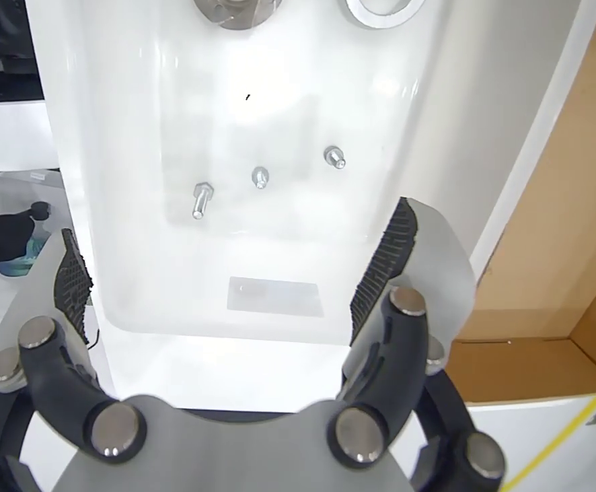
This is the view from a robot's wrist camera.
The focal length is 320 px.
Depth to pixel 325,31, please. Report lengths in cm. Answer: Close to 18.8 centimetres.
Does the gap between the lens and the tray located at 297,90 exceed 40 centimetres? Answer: No
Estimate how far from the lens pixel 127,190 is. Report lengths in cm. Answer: I'd estimate 22.8 centimetres.
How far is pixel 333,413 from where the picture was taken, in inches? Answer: Close to 2.6 inches.
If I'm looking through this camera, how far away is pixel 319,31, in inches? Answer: 7.4 inches.
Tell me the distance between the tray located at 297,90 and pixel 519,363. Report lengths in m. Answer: 0.334 metres
